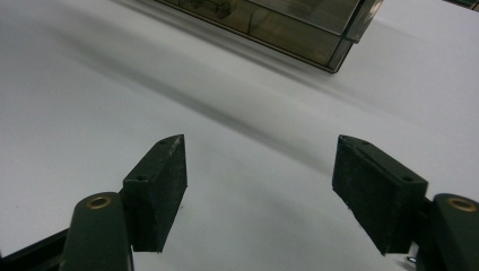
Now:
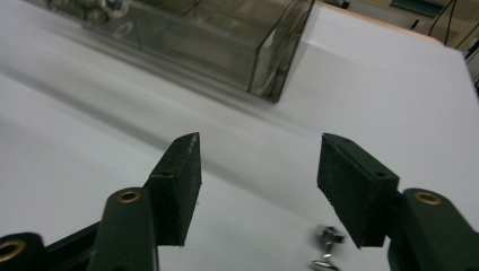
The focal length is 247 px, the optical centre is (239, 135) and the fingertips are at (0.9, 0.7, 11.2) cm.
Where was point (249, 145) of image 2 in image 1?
[308, 117]
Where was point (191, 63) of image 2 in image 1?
[237, 26]
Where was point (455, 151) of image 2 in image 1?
out of view
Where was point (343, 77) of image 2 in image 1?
[404, 51]
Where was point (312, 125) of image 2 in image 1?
[374, 100]
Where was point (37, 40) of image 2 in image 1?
out of view
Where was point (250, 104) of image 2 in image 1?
[304, 73]
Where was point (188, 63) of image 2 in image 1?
[233, 26]
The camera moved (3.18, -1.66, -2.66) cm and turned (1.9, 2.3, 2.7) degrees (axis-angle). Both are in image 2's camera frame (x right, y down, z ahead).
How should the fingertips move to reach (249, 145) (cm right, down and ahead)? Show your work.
Same point in image 1: (308, 117)
Lens distortion: small
Corrected for the turn = (308, 117) rotated by (-1.9, -2.3, -2.7) degrees = (297, 122)
Parallax in x = 297 − 249 = 48 px
Pixels from centre = 297 − 239 = 58 px
Depth = (focal length × move right − pixels from centre × move ahead) ÷ parallax = (247 × 3.18 − 58 × (-2.66)) ÷ 48 = (785.46 − (-154.28)) ÷ 48 = 939.74 ÷ 48 = 19.6 cm
Right of the camera = (x − centre x) × depth ÷ focal length = (249 − 239) × 19.6 ÷ 247 = 0.8 cm
Down from the camera = (y − centre y) × depth ÷ focal length = (145 − 135) × 19.6 ÷ 247 = 0.8 cm
From the fingertips = (right, down, depth) − fingertips = (0.8, 0.8, 19.6) − (0.9, 0.7, 11.2) = (-0.1, 0.1, 8.4) cm
Between the fingers? no
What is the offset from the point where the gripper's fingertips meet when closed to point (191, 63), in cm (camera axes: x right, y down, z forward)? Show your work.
Same point in image 1: (237, 26)
Lens distortion: small
Corrected for the turn = (237, 26) rotated by (-1.9, -2.3, -2.7) degrees = (222, 36)
Parallax in x = 222 − 191 = 31 px
Pixels from centre = 222 − 239 = -17 px
Depth = (focal length × move right − pixels from centre × move ahead) ÷ parallax = (247 × 3.18 − (-17) × (-2.66)) ÷ 31 = (785.46 − 45.22) ÷ 31 = 740.24 ÷ 31 = 23.9 cm
Right of the camera = (x − centre x) × depth ÷ focal length = (191 − 239) × 23.9 ÷ 247 = -4.6 cm
Down from the camera = (y − centre y) × depth ÷ focal length = (63 − 135) × 23.9 ÷ 247 = -7.0 cm
From the fingertips = (right, down, depth) − fingertips = (-4.6, -7.0, 23.9) − (0.9, 0.7, 11.2) = (-5.5, -7.7, 12.7) cm
Between the fingers? no
